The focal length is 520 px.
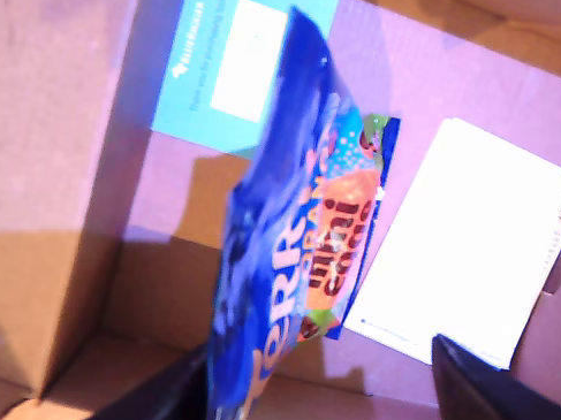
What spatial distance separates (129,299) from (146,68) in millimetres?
106

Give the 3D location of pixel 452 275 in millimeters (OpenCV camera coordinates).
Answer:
(86, 33, 256)

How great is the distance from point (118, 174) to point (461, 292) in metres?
0.171

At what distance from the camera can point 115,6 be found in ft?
0.579

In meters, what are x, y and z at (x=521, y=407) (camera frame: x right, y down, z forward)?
(0.042, 0.035, 0.088)

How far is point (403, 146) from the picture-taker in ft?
0.806

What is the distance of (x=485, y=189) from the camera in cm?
25.1

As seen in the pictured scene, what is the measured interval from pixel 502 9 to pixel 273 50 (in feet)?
0.337

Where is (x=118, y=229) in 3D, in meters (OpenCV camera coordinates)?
(-0.070, 0.009, 0.229)

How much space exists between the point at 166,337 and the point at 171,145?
91mm

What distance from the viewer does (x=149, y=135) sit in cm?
23.6

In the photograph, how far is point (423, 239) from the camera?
0.827 feet

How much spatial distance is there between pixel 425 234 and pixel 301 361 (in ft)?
0.290

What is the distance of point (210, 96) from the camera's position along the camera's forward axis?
236mm

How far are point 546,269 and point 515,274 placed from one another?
0.054ft

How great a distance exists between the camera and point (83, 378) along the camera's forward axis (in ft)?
0.685

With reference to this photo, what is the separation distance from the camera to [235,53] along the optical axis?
0.771 feet

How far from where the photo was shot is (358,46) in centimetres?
23.9
